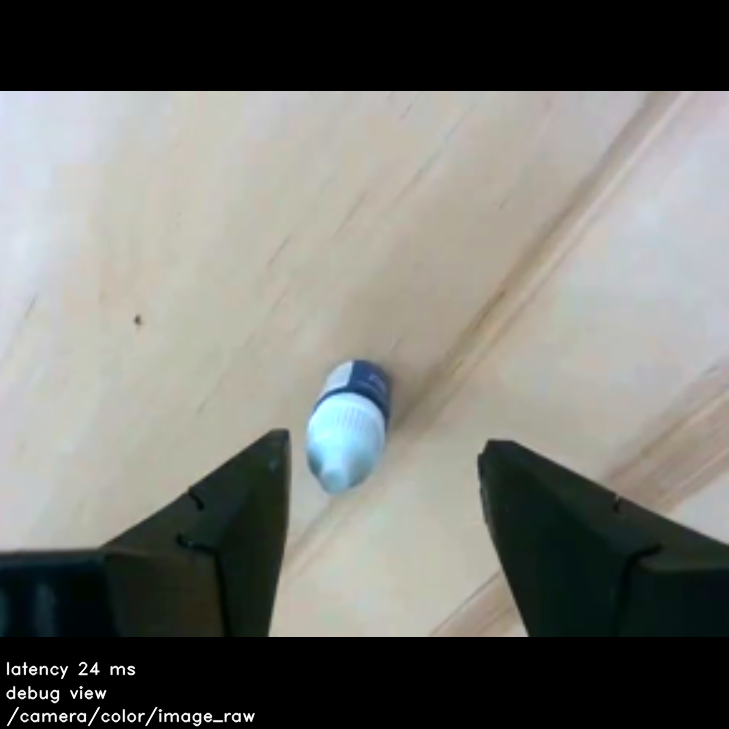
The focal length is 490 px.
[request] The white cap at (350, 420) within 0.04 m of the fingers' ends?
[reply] Yes.
